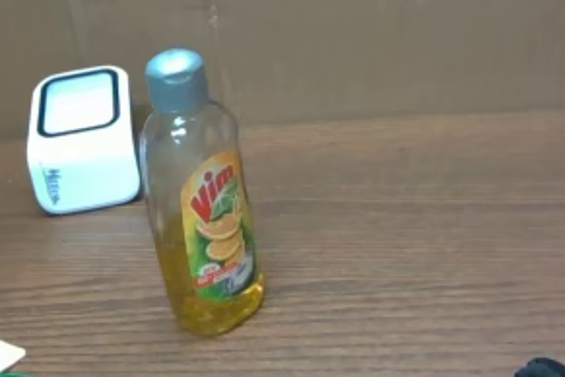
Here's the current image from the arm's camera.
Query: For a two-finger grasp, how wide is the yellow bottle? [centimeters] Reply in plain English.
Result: I'd estimate 6 cm.
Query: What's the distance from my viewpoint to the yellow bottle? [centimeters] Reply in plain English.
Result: Its depth is about 33 cm.
